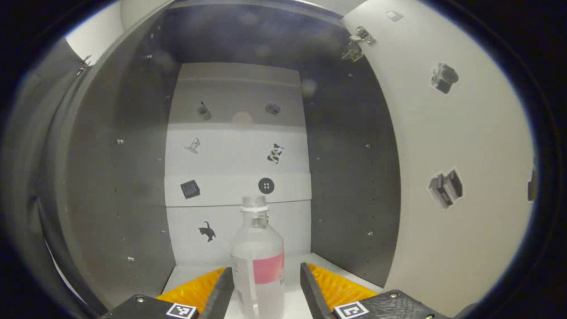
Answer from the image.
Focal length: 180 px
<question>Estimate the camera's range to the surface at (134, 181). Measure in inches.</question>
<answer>It's roughly 7.7 in from the lens.</answer>
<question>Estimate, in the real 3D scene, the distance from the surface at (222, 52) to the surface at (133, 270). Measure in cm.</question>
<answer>Straight line: 59.5 cm.</answer>
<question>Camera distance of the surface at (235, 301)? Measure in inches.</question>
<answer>Looks like 8.0 in.</answer>
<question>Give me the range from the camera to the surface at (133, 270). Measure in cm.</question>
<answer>12.6 cm, roughly.</answer>
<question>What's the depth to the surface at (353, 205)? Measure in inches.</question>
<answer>Its depth is about 12.8 in.</answer>
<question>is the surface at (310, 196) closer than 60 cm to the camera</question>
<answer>yes</answer>
